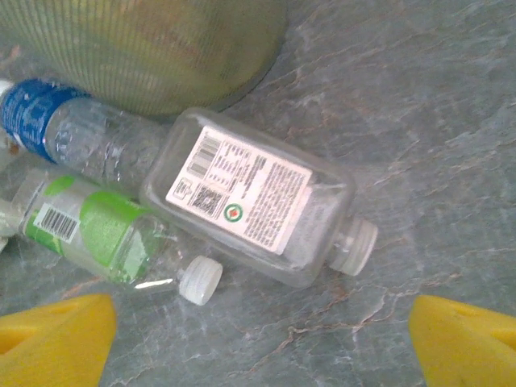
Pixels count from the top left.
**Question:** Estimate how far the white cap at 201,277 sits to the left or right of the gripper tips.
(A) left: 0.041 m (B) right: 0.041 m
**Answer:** A

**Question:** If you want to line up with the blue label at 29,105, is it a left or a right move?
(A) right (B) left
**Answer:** B

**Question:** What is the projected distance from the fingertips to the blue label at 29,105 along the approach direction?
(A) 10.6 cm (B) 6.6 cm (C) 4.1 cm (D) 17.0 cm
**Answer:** D

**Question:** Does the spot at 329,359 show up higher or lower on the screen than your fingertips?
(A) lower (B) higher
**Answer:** A

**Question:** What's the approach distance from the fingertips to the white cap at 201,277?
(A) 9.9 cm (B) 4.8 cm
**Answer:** A

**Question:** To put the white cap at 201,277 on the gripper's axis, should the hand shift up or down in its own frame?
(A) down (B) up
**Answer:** A

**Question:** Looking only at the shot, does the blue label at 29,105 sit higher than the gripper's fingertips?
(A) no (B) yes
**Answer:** B

